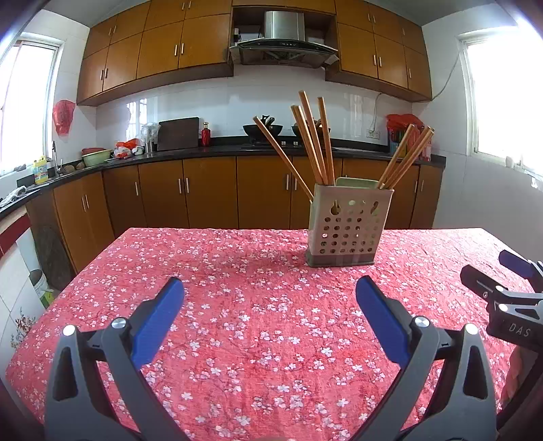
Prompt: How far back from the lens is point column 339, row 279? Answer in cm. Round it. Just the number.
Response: 32

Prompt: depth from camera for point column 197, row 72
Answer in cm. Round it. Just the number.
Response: 137

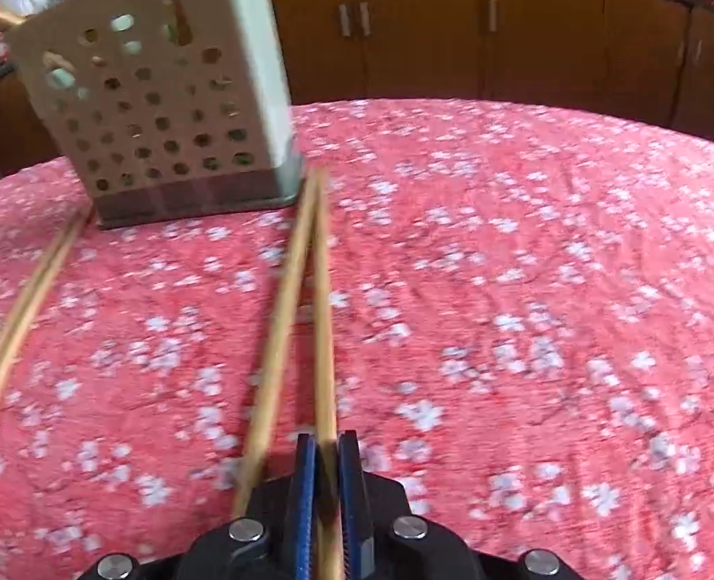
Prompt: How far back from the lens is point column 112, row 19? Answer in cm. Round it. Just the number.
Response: 14

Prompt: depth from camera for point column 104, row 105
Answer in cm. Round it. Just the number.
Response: 17

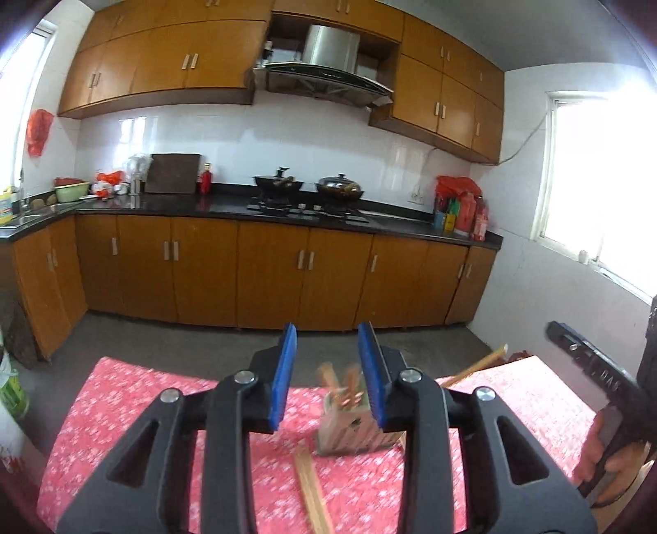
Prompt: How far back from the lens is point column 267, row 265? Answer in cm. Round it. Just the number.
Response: 136

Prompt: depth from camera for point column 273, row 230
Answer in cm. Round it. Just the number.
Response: 129

